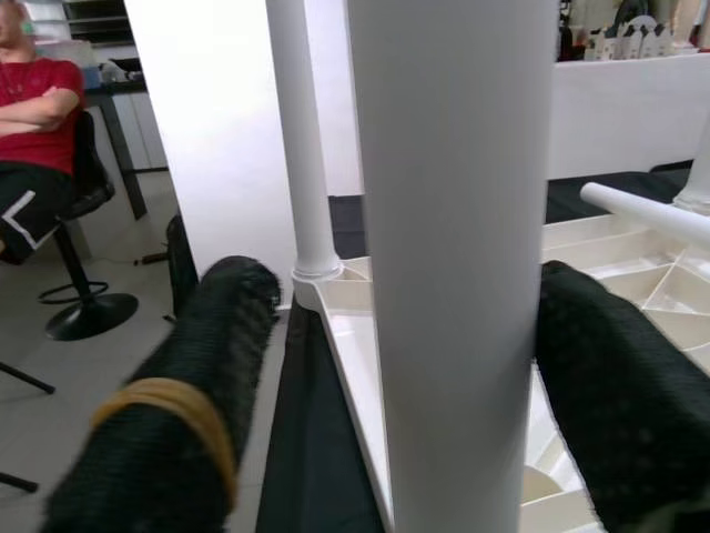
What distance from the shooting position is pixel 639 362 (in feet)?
0.212

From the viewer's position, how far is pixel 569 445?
76 mm

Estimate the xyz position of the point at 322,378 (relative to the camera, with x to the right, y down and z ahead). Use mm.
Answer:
(-26, 100, 373)

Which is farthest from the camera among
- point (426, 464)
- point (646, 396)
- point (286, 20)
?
point (286, 20)

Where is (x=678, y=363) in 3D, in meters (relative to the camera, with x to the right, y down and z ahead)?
(0.045, 0.015, 0.062)

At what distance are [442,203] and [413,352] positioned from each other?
0.093ft

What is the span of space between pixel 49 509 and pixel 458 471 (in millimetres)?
67

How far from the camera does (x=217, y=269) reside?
0.092 m

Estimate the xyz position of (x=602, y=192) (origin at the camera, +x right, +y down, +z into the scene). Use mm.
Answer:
(269, -69, 487)

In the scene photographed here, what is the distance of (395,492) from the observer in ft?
0.327

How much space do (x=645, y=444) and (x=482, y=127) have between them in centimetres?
4.9

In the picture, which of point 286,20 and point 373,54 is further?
point 286,20

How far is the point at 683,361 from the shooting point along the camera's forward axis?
0.206 ft

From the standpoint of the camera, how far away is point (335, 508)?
0.881 ft

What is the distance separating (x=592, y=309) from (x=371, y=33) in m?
0.057

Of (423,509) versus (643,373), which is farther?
(423,509)

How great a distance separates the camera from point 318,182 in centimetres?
41.4

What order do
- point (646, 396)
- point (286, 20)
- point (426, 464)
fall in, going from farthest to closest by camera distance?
point (286, 20), point (426, 464), point (646, 396)

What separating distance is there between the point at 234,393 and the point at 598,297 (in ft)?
0.204

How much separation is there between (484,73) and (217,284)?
2.27 inches

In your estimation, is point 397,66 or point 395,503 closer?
point 397,66

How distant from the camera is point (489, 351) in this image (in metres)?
0.077

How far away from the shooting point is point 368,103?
7.3 centimetres
